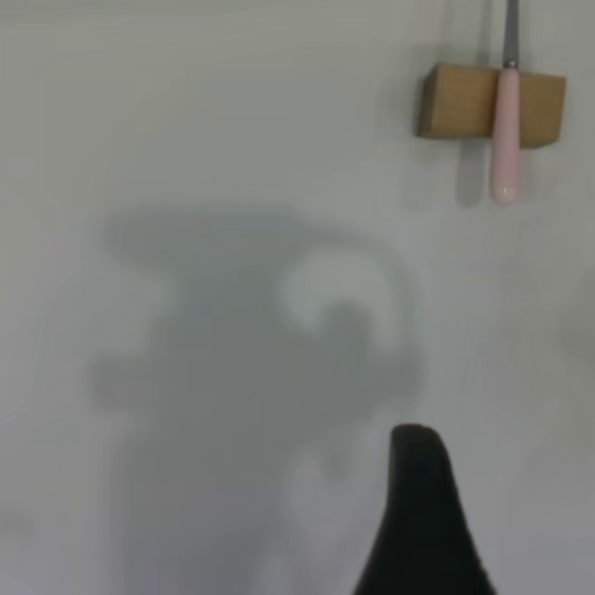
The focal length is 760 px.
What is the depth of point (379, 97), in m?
0.40
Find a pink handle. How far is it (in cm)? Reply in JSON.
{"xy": [506, 161], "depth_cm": 36.3}
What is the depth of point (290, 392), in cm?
39.6
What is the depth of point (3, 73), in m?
0.39
